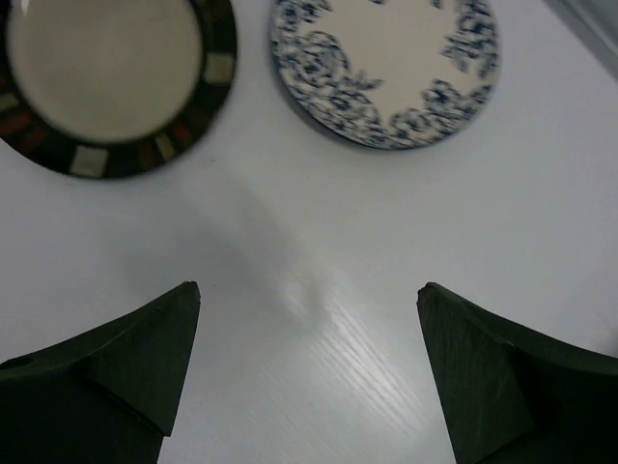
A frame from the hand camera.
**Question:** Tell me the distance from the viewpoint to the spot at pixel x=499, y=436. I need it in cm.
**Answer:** Maybe 8.7 centimetres.

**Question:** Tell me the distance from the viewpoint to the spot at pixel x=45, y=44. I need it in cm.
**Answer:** Maybe 33.7 centimetres.

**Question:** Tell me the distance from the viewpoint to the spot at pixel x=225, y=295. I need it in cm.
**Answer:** Maybe 32.8 centimetres.

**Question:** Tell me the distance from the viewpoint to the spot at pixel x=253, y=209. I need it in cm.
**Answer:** Maybe 33.9 centimetres.

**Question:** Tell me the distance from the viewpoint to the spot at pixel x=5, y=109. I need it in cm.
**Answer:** Maybe 31.8 centimetres.

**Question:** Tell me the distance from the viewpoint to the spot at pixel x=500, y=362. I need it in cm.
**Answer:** Maybe 8.6 centimetres.

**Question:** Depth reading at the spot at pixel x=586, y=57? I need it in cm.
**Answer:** I'd estimate 39.7 centimetres.

